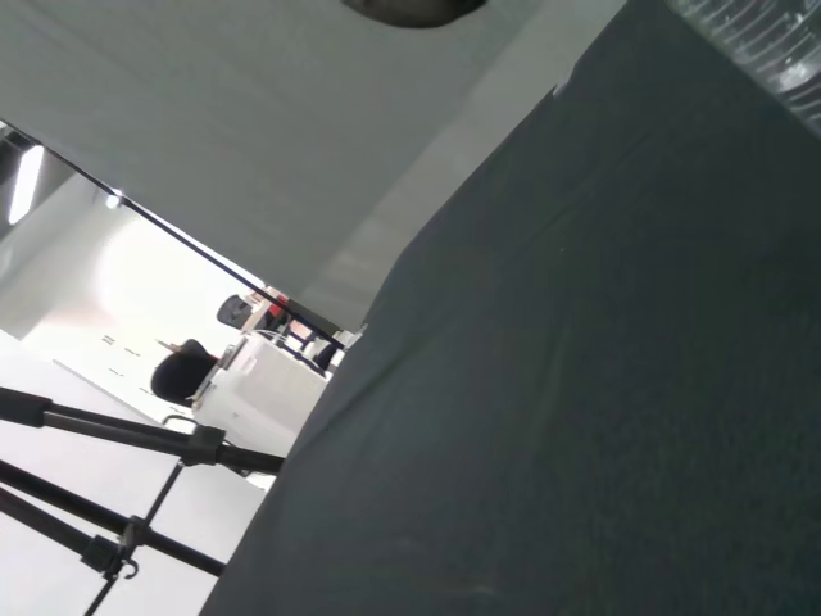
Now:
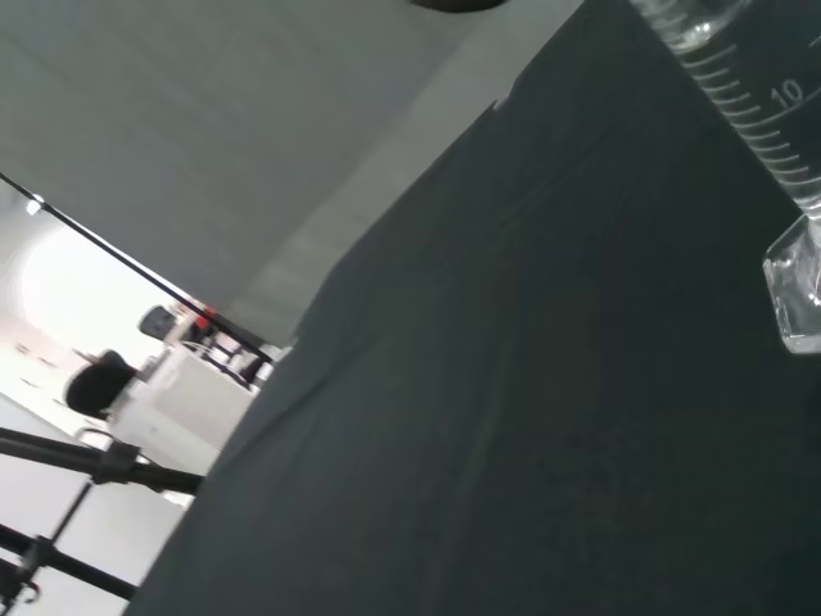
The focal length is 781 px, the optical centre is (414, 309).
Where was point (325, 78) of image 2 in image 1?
[387, 66]
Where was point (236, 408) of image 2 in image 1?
[311, 394]
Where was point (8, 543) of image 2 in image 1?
[107, 523]
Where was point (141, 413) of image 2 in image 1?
[223, 399]
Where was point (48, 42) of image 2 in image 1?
[122, 46]
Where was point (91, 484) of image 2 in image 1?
[181, 466]
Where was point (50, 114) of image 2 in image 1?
[128, 115]
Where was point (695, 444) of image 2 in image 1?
[735, 419]
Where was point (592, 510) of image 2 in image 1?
[640, 481]
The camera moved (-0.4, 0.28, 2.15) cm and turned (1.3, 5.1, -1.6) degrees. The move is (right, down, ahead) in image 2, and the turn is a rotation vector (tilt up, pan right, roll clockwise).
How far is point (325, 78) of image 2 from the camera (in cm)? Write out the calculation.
In image 1: (387, 66)
Lens distortion: small
With the camera's turn undone = (387, 66) rotated by (-1.3, -5.1, 1.6) degrees = (324, 82)
Shift in y = 82 − 78 = 4 px, too small to triangulate
Estimated depth ≈ 189.2 cm
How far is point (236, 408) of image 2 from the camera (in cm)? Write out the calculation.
In image 1: (311, 394)
Lens distortion: small
With the camera's turn undone = (311, 394) rotated by (-1.3, -5.1, 1.6) degrees = (236, 410)
Shift in y = 410 − 408 = 2 px, too small to triangulate
Estimated depth ≈ 286.9 cm
